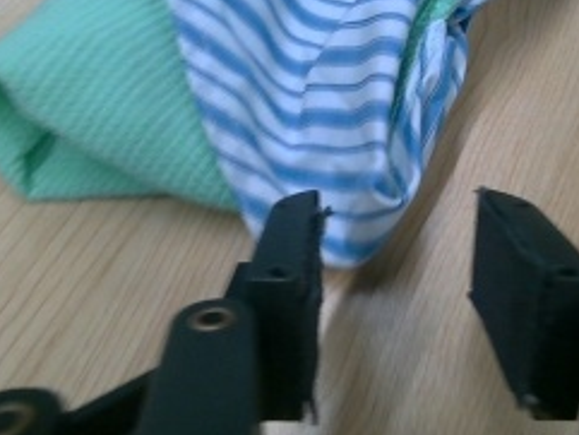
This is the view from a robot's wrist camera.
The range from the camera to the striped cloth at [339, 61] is 12.2 centimeters.
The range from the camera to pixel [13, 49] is 13.6 centimeters.
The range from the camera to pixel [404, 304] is 12.7 centimeters.
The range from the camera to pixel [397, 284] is 13.0 centimeters.
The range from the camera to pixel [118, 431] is 6.7 centimeters.
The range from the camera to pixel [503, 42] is 15.3 centimeters.
